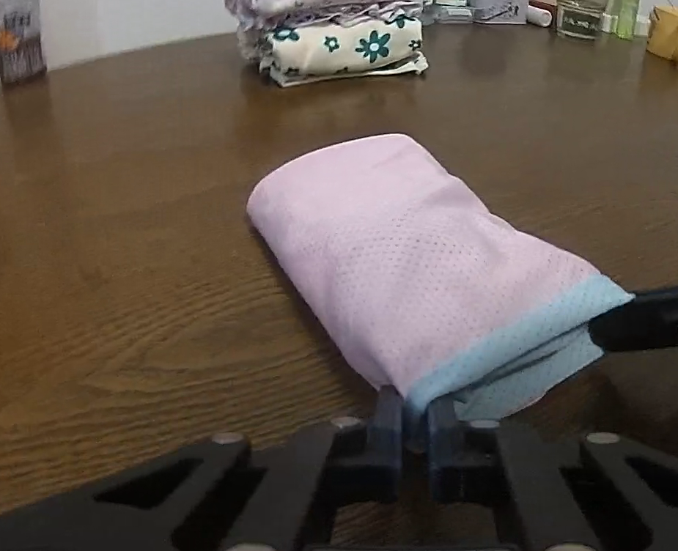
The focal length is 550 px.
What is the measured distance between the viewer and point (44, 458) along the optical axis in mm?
160

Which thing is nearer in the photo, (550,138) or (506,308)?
(506,308)

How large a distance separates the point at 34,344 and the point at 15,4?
503 millimetres

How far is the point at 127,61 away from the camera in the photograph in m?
0.576

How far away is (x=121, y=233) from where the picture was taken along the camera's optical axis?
270 millimetres

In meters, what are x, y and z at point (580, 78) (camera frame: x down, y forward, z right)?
(-0.213, 0.516, 0.254)

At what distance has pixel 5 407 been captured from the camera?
6.99 inches

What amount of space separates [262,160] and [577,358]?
0.229m

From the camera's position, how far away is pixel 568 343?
0.583 ft

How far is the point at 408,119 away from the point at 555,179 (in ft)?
0.422

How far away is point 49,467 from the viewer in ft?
0.516

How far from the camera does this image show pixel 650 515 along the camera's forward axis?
0.059 meters

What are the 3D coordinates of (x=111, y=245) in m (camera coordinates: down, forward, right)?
(-0.015, 0.262, -0.117)

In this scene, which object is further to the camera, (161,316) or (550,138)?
(550,138)

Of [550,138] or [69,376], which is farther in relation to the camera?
[550,138]

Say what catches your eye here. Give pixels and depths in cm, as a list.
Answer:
- table (47, 269): 24.6 cm

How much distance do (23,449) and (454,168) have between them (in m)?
0.275

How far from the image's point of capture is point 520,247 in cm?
18.6
